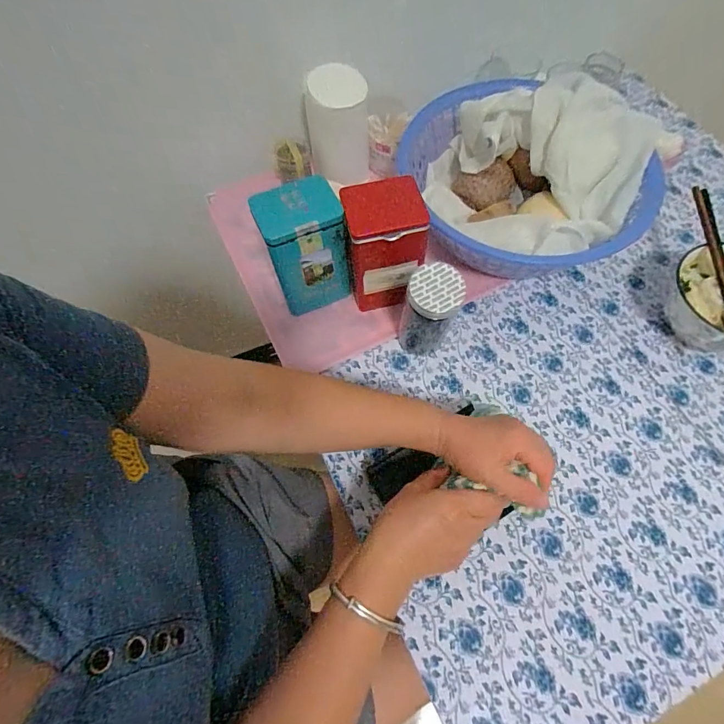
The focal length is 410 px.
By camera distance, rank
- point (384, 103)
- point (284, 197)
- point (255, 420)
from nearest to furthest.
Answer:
point (255, 420)
point (284, 197)
point (384, 103)

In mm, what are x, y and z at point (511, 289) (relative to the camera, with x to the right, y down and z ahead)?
(201, -97, 541)

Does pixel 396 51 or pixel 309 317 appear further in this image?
pixel 396 51

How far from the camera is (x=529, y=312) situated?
52.8 centimetres

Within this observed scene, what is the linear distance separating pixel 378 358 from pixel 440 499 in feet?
0.721

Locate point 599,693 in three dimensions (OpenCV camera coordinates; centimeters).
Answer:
(21.7, 30.2, 35.5)

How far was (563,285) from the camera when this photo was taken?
54.3 cm

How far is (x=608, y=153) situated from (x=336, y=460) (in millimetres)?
502

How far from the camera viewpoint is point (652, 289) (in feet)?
1.775

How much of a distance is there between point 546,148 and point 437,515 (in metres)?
0.461

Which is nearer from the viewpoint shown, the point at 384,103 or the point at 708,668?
the point at 708,668

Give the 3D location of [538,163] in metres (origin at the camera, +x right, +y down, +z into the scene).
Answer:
(0.225, -0.252, 0.515)

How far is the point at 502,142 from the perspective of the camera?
54.1 centimetres

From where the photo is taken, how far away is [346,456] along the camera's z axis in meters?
0.455

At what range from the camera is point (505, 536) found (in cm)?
41.4

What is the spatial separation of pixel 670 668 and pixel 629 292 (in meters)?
0.427

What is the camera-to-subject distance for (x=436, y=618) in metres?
0.387

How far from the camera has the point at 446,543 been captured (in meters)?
0.317

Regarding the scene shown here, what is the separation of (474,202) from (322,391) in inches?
14.75

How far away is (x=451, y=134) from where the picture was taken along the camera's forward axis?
57.8cm

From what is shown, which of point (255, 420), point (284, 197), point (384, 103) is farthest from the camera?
point (384, 103)

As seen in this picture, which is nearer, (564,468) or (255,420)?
(255,420)

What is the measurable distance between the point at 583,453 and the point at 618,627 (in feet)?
0.551
